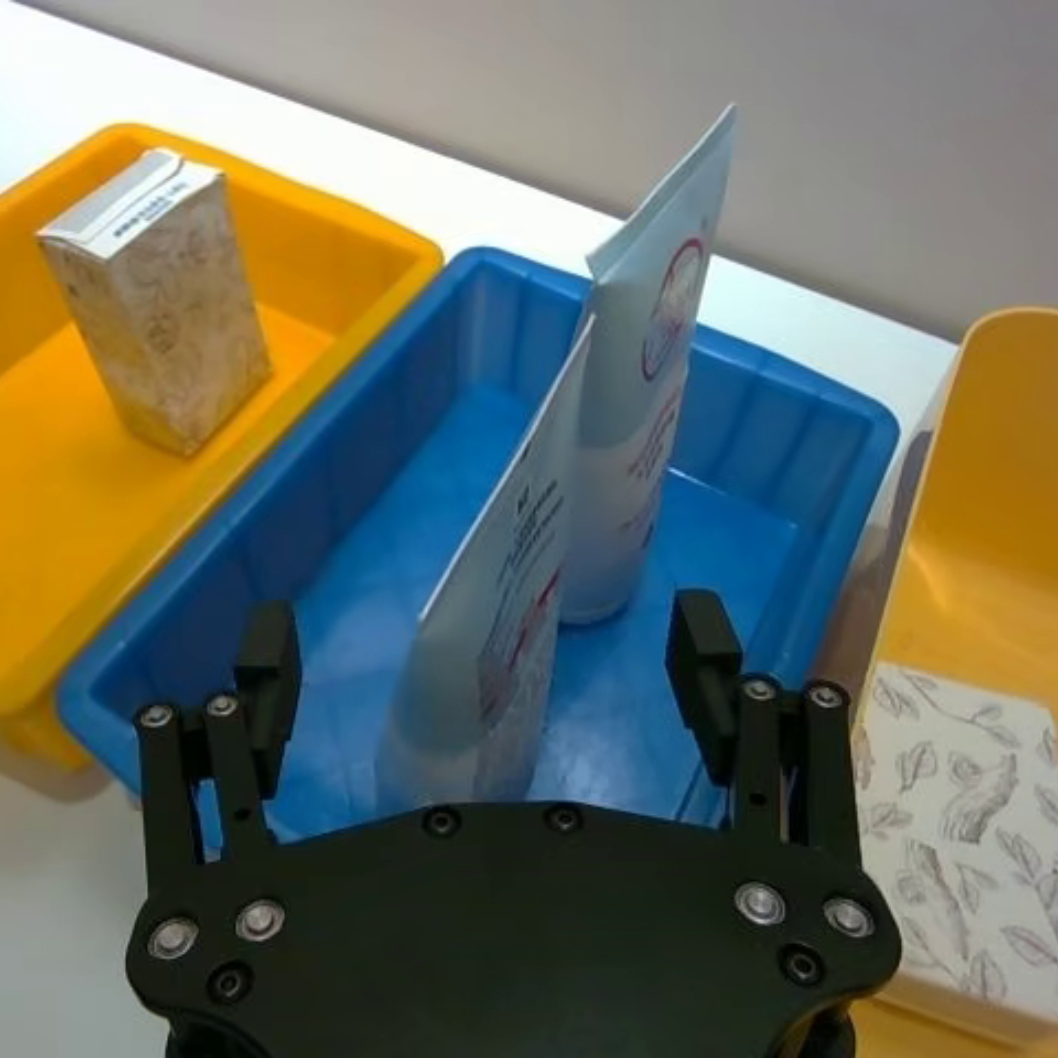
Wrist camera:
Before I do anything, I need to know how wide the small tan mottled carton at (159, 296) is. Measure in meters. About 0.07 m.
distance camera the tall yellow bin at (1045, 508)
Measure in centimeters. About 31 cm.
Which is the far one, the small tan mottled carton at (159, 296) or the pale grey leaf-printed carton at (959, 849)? The small tan mottled carton.
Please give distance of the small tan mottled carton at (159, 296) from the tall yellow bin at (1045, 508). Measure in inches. About 13 in.
